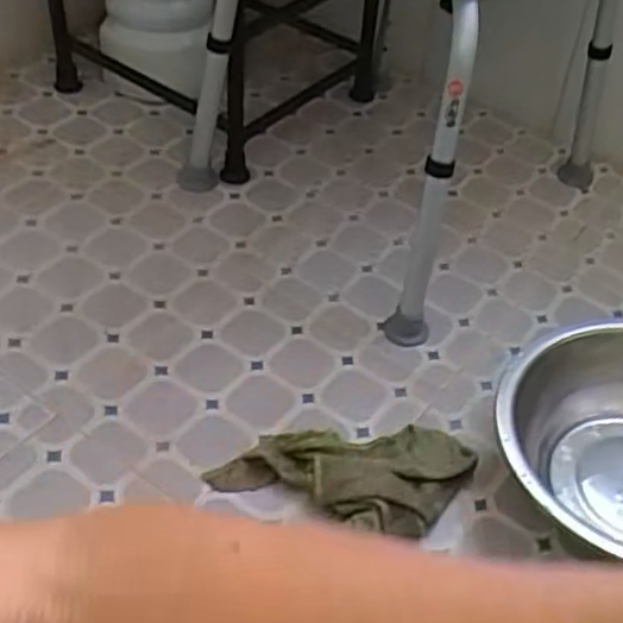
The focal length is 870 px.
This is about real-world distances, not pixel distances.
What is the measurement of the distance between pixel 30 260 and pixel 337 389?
0.440 meters

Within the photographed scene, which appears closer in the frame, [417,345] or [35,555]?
[35,555]

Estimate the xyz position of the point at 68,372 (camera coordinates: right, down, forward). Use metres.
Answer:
(-0.270, 0.069, 0.996)

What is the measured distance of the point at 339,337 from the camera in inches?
41.89

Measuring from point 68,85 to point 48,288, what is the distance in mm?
522

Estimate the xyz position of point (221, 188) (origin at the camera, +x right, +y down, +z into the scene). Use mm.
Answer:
(-127, -177, 1264)

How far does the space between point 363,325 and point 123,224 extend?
36.4 centimetres

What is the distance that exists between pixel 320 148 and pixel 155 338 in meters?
0.520

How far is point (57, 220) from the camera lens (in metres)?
1.200

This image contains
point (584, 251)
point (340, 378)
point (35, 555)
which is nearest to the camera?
point (35, 555)

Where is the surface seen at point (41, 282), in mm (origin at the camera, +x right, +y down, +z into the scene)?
(-336, -36, 1117)

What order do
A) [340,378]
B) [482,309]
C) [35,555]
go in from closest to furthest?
[35,555], [340,378], [482,309]

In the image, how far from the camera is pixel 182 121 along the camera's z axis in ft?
4.492

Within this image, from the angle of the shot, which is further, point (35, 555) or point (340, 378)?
point (340, 378)

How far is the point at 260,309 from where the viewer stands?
1.089m

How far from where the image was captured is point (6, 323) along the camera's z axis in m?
1.061

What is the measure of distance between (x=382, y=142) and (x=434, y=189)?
47.9cm

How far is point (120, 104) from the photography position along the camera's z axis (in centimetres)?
148.3

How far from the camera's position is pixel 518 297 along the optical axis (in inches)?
45.37

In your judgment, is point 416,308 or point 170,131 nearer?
point 416,308

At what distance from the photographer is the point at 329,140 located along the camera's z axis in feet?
4.724

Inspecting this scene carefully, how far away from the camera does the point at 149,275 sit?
3.687ft

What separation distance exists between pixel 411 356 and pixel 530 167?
518 mm
